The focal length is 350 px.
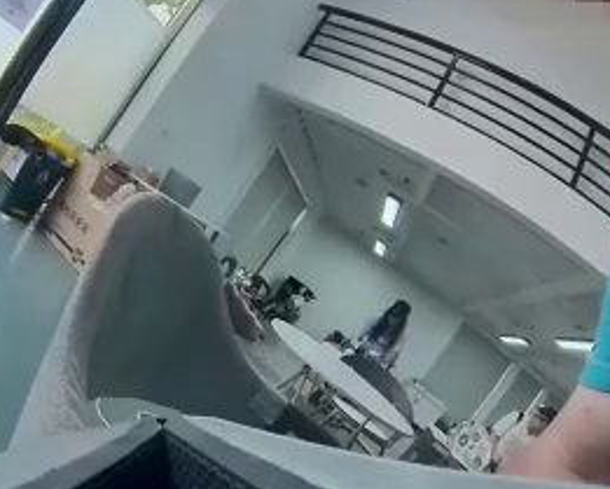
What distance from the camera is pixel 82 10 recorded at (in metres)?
1.840

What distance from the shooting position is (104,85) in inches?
91.47

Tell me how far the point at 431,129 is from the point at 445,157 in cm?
29.0

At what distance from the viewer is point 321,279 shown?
7450mm

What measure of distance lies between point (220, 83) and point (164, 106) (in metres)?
0.699

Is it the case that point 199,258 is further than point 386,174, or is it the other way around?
point 386,174

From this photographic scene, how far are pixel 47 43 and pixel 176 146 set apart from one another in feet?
5.011

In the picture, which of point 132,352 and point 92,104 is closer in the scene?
point 132,352

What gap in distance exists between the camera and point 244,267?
22.030 ft

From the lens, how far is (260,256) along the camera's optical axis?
705.1 centimetres

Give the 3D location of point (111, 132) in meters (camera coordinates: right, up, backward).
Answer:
(-1.555, 0.978, -2.554)

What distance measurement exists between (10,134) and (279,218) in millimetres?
5330

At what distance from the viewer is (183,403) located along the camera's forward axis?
1.596 ft

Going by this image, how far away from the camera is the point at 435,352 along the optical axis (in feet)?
23.648

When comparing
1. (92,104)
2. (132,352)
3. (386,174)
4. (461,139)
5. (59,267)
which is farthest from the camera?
(386,174)

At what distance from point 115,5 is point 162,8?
485 millimetres

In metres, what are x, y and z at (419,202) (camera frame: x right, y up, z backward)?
(1.330, 0.473, -4.315)

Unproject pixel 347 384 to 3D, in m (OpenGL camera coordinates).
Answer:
(0.115, -0.338, -0.875)

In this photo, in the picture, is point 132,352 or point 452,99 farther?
point 452,99

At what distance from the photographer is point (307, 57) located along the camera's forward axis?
12.469ft

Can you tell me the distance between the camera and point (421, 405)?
6912 mm

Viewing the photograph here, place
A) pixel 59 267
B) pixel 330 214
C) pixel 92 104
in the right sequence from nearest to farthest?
pixel 59 267 < pixel 92 104 < pixel 330 214

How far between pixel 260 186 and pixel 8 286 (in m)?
4.436
